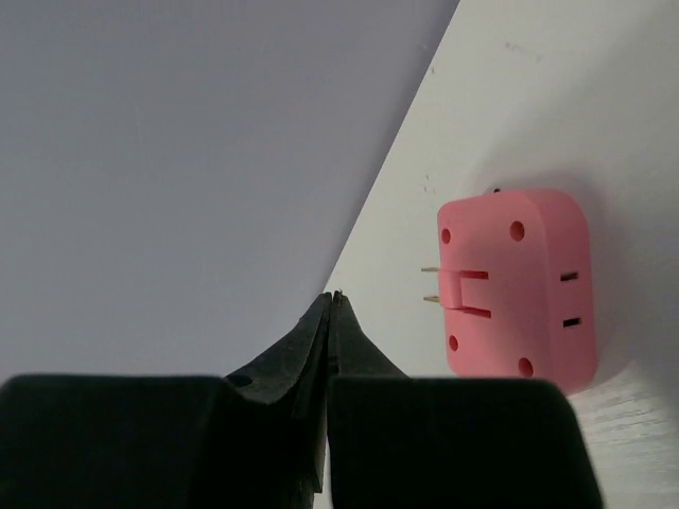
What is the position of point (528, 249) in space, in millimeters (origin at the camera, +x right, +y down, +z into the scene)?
(50, -1, 113)

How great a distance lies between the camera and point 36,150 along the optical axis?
6.60 inches

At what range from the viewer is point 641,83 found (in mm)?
97

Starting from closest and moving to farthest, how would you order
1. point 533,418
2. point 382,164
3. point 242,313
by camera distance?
point 533,418, point 382,164, point 242,313

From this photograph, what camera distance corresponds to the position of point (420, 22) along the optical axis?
0.547 ft

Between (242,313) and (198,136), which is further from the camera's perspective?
(242,313)

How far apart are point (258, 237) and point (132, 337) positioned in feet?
0.526

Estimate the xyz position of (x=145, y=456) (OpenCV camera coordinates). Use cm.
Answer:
(-1.5, 1.5, 3.0)

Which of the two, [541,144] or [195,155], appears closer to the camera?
[541,144]

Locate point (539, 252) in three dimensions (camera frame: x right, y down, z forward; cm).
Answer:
(5.1, 0.0, 11.0)

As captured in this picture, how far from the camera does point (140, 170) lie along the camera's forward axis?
7.55 inches

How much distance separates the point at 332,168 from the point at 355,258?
6.9 cm

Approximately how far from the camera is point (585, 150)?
11.2cm

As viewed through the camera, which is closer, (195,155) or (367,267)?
(195,155)

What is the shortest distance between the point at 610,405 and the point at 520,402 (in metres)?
0.102

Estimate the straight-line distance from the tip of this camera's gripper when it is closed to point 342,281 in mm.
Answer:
153

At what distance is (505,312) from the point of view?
4.90 inches

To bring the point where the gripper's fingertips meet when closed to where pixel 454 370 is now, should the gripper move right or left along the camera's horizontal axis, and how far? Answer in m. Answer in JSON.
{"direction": "right", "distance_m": 0.044}

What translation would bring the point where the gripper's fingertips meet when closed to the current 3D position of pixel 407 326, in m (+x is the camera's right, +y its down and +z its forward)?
(0.036, 0.020, 0.065)

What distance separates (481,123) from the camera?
150mm

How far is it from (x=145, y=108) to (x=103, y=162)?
37 mm

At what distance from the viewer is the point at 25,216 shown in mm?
196

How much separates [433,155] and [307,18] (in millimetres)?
73

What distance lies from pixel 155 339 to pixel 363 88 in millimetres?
281

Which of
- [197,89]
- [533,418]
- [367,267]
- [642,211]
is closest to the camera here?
[533,418]

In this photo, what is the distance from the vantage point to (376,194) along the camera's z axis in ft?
0.776

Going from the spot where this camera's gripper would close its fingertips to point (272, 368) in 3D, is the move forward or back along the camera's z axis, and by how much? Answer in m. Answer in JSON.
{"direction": "back", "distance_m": 0.067}
